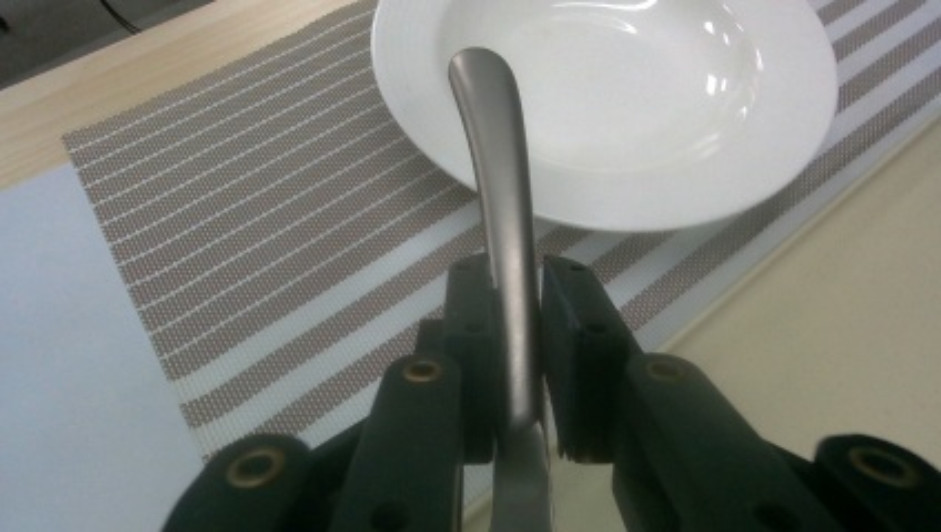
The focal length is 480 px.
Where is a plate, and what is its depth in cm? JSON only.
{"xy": [678, 89], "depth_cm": 24.2}
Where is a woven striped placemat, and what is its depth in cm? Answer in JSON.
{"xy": [289, 227], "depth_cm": 21.6}
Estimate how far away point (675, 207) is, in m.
0.186
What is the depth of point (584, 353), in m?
0.074
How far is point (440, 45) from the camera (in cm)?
23.1
